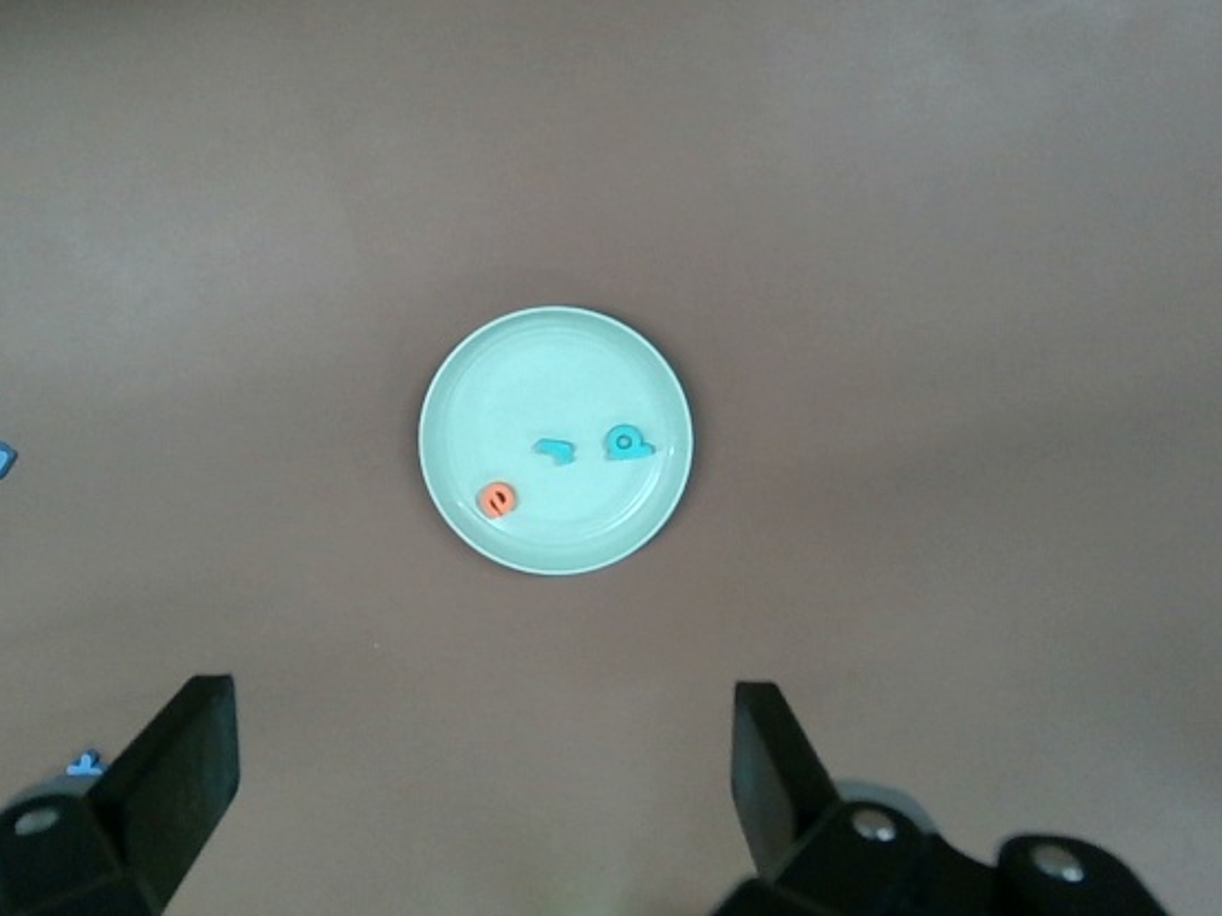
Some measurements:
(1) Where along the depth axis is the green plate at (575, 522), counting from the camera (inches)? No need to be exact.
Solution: 26
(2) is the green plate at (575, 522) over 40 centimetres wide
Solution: no
